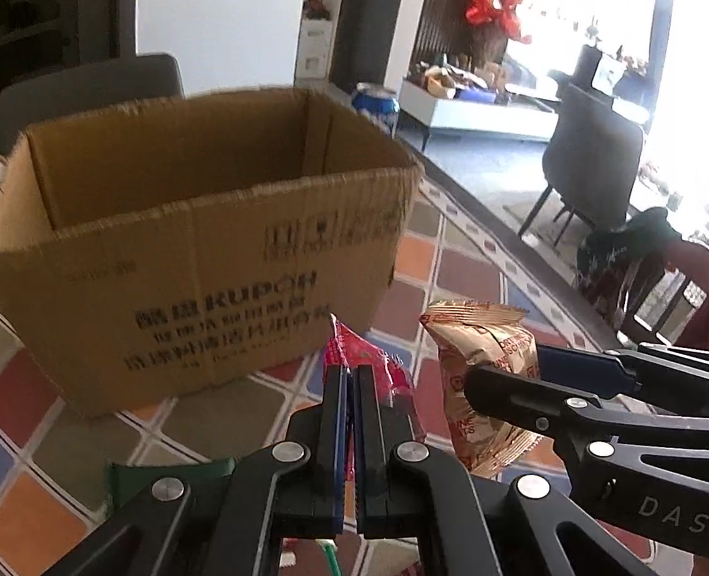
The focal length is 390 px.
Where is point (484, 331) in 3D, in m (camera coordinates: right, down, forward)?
(0.054, 0.018, 0.155)

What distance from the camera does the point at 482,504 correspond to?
0.218ft

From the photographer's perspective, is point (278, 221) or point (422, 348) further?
point (422, 348)

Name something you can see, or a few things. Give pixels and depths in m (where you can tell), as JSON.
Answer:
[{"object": "pink snack packet", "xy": [375, 363]}, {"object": "dark green packet", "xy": [138, 476], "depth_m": 0.185}]

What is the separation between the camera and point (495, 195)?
215.5 centimetres

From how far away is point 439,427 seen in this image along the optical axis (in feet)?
0.854

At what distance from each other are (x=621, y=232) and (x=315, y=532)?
0.687 m

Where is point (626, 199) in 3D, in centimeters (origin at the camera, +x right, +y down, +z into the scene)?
(91.5, -29.0, 104.6)

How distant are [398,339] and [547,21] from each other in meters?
3.354

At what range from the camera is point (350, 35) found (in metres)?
2.980

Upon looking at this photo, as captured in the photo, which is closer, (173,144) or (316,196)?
(316,196)

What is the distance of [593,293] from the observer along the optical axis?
57.7 cm

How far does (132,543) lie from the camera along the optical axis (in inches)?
2.04

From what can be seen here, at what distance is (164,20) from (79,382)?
1.290 meters

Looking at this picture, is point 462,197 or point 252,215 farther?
point 462,197

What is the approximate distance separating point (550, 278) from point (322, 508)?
0.416 meters

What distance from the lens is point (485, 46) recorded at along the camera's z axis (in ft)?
7.349

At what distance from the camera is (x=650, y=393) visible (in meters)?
0.128
